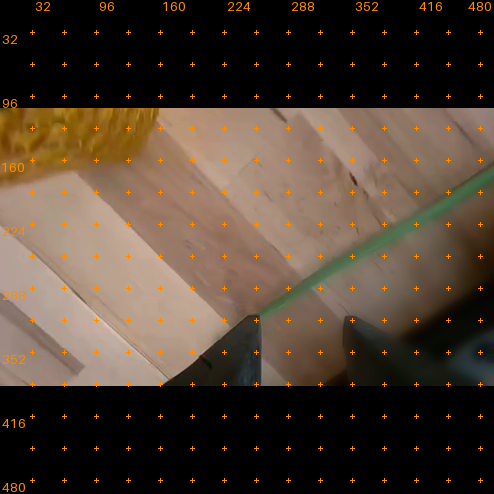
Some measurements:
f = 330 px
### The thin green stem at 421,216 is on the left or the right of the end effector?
Right.

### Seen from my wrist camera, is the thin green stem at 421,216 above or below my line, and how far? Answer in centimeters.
Up by 3.1 centimeters.

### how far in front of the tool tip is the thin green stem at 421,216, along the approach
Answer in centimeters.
Approx. 3.2 centimeters.

